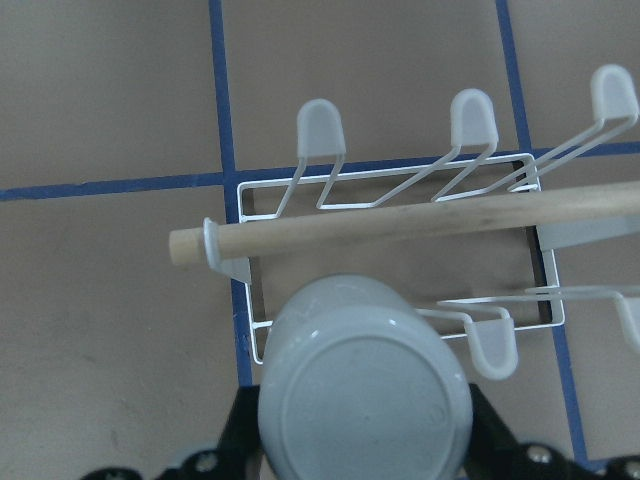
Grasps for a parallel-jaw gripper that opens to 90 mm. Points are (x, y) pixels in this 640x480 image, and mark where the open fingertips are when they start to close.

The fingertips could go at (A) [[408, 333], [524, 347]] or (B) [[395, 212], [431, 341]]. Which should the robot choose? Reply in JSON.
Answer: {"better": "A", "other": "finger_hits_object"}

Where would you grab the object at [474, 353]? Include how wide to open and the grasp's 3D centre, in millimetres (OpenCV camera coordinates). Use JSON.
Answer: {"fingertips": [[401, 351], [536, 331]], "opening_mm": 66, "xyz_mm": [68, 50, 219]}

